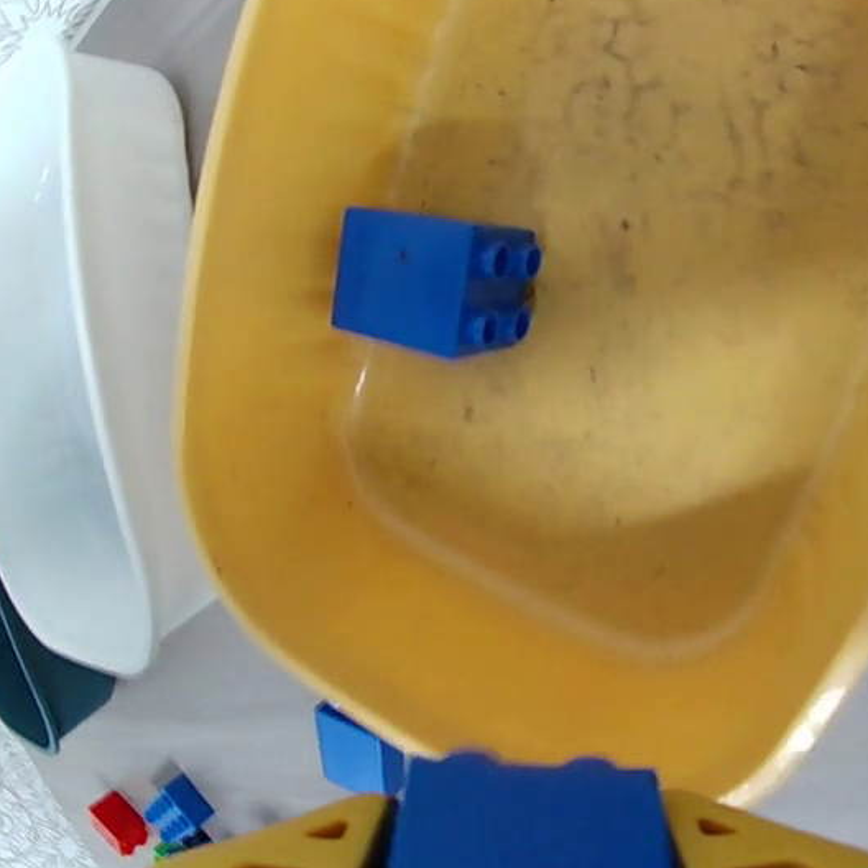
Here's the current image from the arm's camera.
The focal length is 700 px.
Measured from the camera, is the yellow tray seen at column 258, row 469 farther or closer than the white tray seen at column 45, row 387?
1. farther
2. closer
2
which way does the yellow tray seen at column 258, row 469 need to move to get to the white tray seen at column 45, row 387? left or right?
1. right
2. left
2
